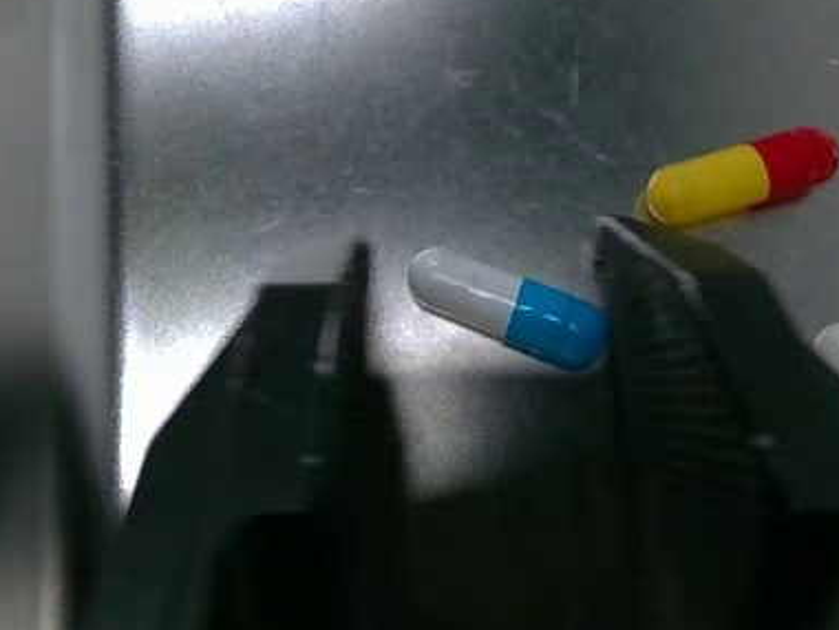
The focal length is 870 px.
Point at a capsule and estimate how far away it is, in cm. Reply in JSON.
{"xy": [546, 323], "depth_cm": 10.0}
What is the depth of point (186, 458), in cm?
6.4
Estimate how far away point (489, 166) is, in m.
0.108
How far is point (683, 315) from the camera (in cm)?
7.3
